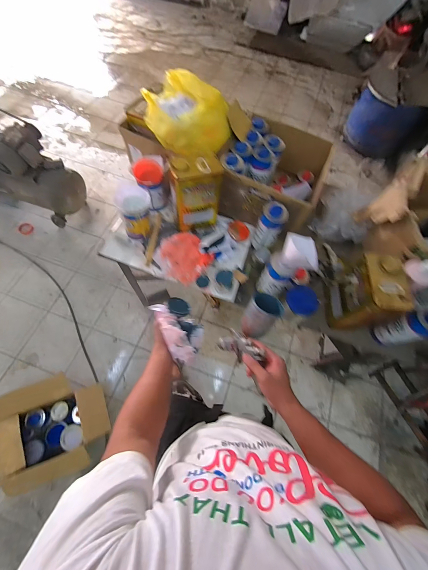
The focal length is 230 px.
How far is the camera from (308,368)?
1.436 meters

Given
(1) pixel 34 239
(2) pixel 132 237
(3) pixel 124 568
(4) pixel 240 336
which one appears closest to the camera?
(3) pixel 124 568

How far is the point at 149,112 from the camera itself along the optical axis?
728 mm

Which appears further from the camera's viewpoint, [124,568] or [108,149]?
[108,149]

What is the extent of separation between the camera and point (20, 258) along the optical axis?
1.584 m

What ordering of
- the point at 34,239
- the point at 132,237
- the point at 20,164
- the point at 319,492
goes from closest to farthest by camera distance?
the point at 319,492
the point at 132,237
the point at 20,164
the point at 34,239

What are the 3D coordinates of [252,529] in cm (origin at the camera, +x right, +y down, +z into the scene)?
(3.7, 23.4, 22.3)

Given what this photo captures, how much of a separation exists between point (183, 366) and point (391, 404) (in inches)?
49.80

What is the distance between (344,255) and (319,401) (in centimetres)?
88.2

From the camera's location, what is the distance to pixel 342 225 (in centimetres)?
88.3

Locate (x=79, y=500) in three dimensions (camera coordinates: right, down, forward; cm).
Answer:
(-15.7, 25.1, 27.1)

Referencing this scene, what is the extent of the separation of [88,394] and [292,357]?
113.7 cm

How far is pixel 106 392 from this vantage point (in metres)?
1.274

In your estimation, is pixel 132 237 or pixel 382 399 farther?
pixel 382 399

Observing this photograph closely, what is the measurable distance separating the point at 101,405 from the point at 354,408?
138.4cm

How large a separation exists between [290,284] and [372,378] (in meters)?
1.151

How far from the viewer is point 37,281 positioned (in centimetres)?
150.1

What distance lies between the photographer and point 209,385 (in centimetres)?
136.8

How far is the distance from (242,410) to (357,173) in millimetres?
2378

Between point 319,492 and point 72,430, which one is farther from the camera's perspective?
point 72,430

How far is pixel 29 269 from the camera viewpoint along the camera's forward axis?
1544 millimetres

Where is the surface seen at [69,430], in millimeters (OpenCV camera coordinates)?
(-664, 667, 1067)

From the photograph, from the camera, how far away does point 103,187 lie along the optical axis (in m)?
1.919
